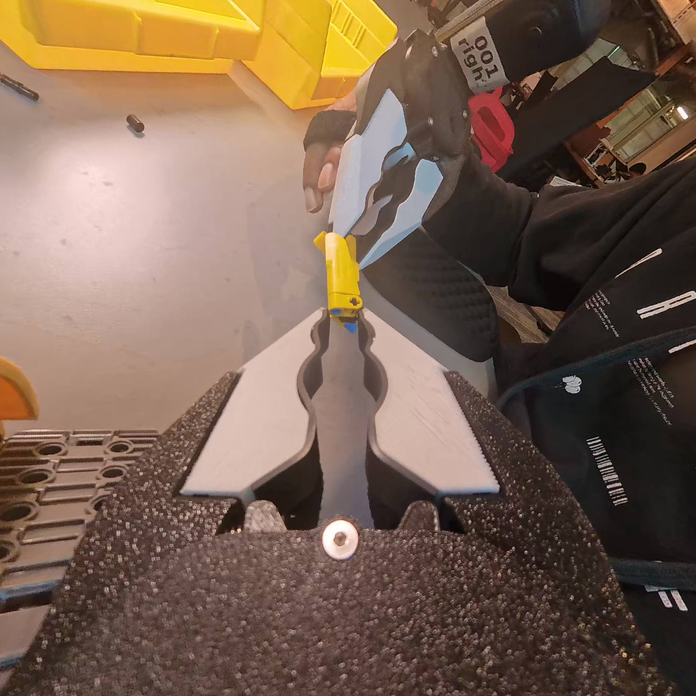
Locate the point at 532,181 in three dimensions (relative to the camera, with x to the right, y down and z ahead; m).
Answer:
(1.754, -1.580, 2.890)

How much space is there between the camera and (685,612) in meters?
0.160

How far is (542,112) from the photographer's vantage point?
1.016 meters

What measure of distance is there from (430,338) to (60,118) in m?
0.310

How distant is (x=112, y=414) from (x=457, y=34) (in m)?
0.290

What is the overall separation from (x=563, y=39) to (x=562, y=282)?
0.229 meters

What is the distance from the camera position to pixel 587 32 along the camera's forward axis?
0.150m

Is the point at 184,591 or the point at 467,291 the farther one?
the point at 467,291

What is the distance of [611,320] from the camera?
250 mm

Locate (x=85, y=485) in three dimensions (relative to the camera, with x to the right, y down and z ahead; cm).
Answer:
(-6.9, 3.6, 8.2)

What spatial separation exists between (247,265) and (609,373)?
28.4 centimetres

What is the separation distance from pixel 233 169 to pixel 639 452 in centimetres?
36.9

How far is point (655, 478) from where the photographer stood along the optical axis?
0.633ft

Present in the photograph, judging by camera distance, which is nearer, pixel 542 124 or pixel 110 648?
pixel 110 648

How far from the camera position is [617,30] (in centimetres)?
432.5

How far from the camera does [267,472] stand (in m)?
0.067

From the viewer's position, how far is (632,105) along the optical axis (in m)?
4.378

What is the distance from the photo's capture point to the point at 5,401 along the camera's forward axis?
77mm

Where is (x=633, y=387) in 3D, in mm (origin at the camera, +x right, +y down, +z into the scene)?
(206, 28, 221)

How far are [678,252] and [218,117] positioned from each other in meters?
0.397

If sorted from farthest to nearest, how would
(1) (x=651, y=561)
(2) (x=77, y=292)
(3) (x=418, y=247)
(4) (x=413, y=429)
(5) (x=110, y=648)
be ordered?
1. (3) (x=418, y=247)
2. (1) (x=651, y=561)
3. (2) (x=77, y=292)
4. (4) (x=413, y=429)
5. (5) (x=110, y=648)

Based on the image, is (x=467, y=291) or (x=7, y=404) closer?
(x=7, y=404)

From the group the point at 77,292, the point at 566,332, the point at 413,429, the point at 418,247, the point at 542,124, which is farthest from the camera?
the point at 542,124
